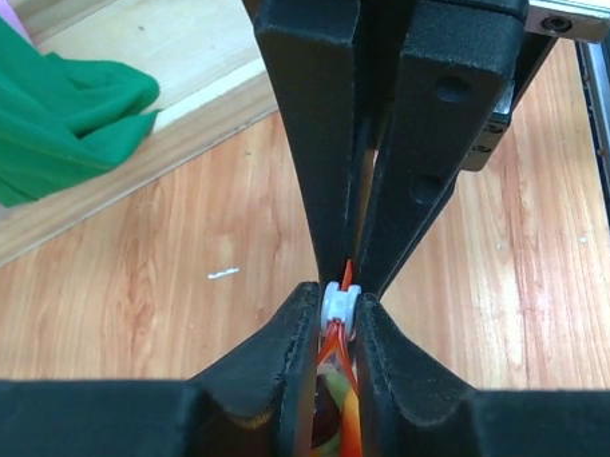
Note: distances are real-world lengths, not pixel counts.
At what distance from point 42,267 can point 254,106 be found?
23.3 centimetres

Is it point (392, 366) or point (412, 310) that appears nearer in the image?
point (392, 366)

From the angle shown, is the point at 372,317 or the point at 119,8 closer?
the point at 372,317

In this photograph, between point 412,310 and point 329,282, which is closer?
point 329,282

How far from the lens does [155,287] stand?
0.43m

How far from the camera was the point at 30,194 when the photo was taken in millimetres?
377

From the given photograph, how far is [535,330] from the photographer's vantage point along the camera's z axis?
350mm

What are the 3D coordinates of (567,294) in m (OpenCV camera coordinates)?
(0.184, 0.046, 0.353)

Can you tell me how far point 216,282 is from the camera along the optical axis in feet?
1.39

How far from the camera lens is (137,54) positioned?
0.52 m

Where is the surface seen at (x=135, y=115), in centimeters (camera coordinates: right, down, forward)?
(-14.0, -9.4, 44.3)

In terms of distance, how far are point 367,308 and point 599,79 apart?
0.38 meters

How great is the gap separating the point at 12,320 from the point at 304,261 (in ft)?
0.84

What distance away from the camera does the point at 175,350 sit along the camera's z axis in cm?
41.1

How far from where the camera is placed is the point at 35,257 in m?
0.47

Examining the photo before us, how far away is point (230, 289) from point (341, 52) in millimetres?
332

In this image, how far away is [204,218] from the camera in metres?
0.45

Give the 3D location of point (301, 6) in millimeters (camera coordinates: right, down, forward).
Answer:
(-1, -44, 103)

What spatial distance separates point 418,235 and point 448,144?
0.04 meters

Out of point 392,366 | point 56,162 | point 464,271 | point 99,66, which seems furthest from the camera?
point 99,66

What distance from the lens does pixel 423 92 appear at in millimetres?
105

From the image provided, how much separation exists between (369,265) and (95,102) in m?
0.40

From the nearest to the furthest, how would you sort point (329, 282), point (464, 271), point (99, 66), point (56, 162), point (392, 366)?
point (392, 366) → point (329, 282) → point (56, 162) → point (464, 271) → point (99, 66)
